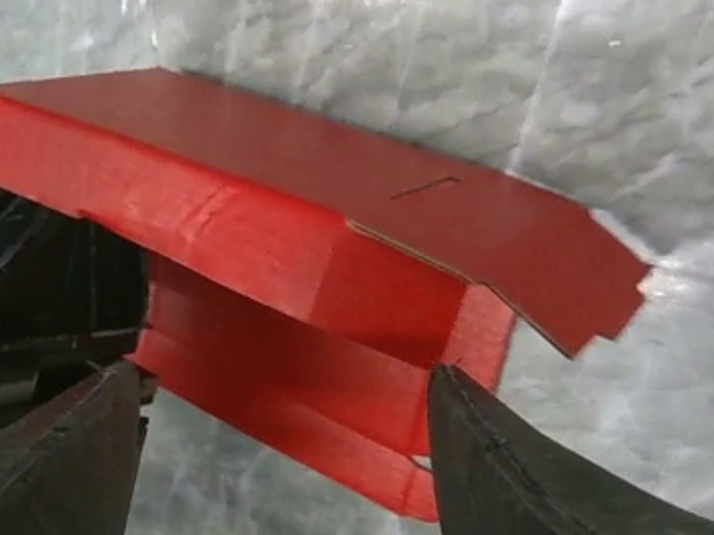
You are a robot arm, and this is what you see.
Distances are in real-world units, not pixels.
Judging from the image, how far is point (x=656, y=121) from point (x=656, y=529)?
150 mm

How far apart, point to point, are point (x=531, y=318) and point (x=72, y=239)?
152 mm

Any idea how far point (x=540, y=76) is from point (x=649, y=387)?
90 mm

